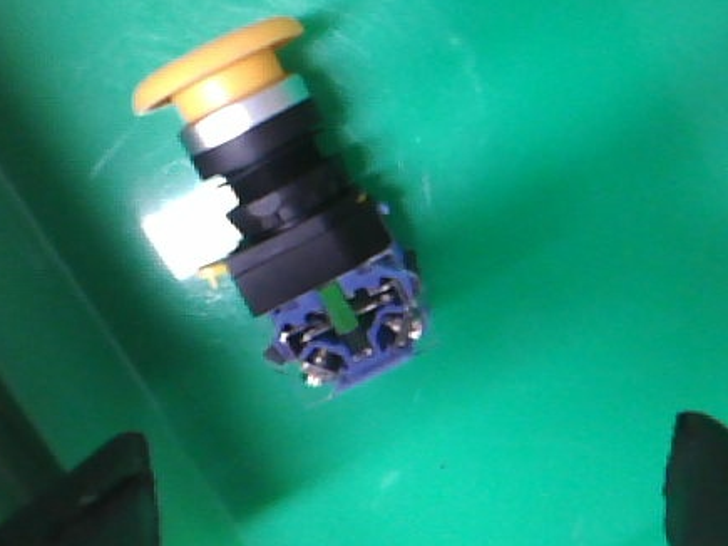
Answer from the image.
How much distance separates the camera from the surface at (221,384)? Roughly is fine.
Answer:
approx. 0.21 m
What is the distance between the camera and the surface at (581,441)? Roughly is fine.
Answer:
approx. 0.21 m
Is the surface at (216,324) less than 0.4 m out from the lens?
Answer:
yes
